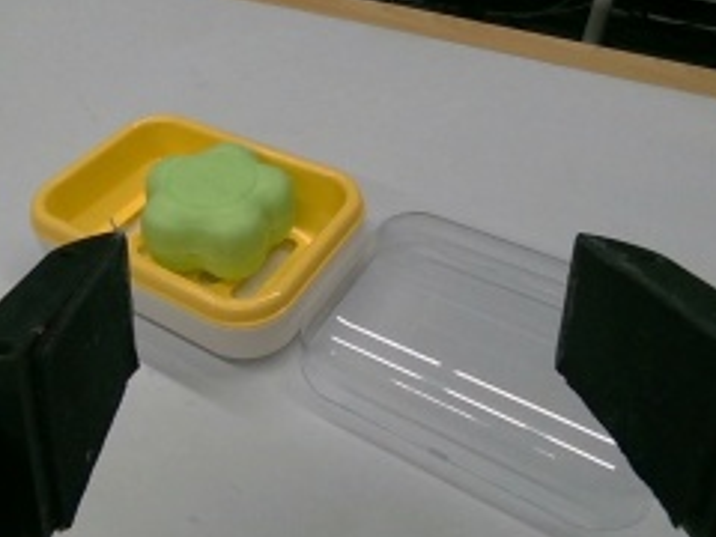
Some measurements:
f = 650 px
How far is the point at (446, 326) from me, looking through this camera, in mm? No need to be exact.
270 millimeters

please estimate depth for the yellow box seen at (317, 264)
Give it in mm. No need to be exact. Don't guess: give "not visible" if it isn't shown.
249 millimeters

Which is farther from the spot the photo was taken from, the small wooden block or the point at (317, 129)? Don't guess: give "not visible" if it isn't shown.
not visible

Depth estimate for the point at (440, 389), please. Give it in mm. No need to be exact.
249 millimeters

